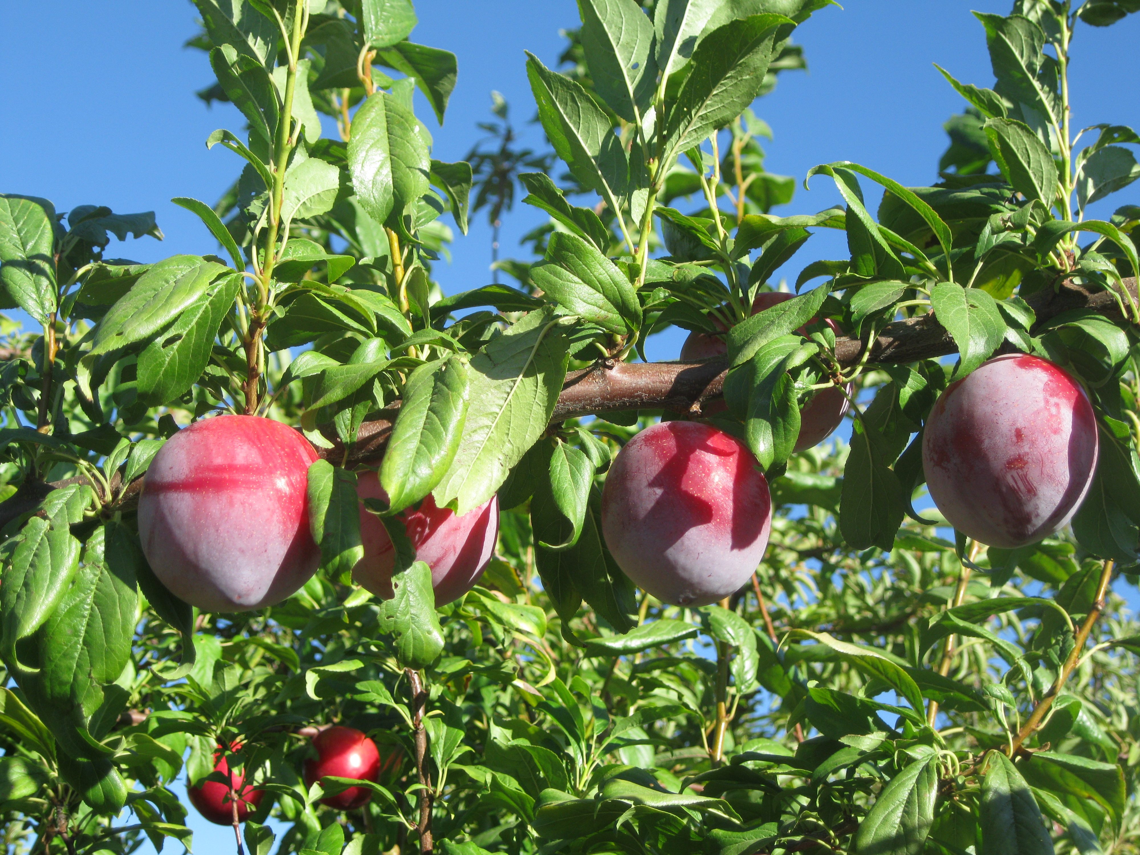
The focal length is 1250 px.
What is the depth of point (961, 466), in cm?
41.7
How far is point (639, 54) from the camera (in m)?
0.45
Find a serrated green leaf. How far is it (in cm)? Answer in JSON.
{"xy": [504, 407], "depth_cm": 38.5}
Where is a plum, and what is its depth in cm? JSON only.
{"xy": [229, 514], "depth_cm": 39.0}
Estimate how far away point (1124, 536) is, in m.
0.45
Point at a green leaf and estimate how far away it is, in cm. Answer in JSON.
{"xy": [87, 640], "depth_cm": 39.8}
